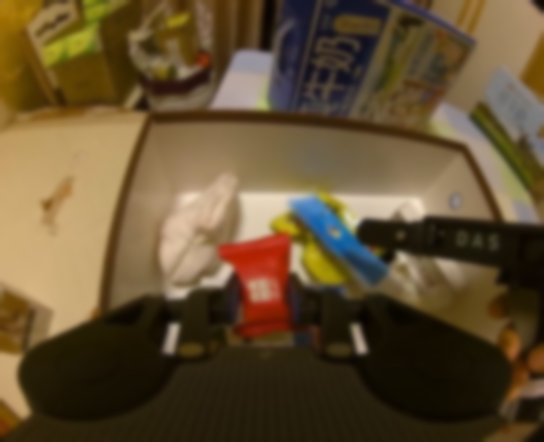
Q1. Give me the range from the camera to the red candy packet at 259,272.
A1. The depth is 14.7cm.

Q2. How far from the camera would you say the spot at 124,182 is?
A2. Somewhere near 14.8cm.

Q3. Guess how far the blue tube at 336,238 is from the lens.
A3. 22.5cm, roughly.

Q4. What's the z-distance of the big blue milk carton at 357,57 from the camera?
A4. It's about 24.3cm away.

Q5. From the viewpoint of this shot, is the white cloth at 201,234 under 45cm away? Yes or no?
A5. Yes

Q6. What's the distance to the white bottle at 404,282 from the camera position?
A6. About 21.0cm from the camera.

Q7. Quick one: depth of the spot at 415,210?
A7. Roughly 26.2cm.

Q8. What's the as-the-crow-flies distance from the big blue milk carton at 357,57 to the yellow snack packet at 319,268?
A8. That's roughly 24.3cm.

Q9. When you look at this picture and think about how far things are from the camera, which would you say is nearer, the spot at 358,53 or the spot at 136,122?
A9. Looks like the spot at 358,53.

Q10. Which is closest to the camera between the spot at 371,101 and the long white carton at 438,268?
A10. The long white carton at 438,268 is closest.

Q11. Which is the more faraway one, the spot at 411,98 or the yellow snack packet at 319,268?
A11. The spot at 411,98 lies farther out.

